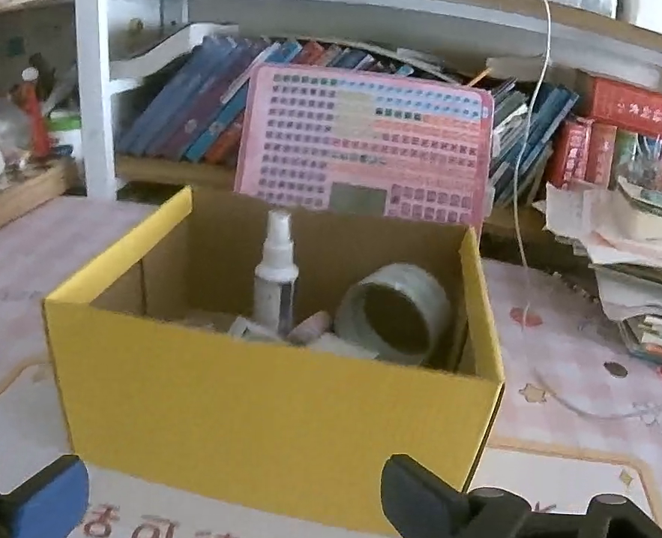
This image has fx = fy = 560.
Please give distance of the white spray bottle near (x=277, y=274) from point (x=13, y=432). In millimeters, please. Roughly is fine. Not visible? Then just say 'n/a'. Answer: 228 millimetres.
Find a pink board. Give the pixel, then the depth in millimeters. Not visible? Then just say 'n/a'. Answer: (x=363, y=146), 707 millimetres
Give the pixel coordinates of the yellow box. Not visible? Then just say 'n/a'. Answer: (x=274, y=409)
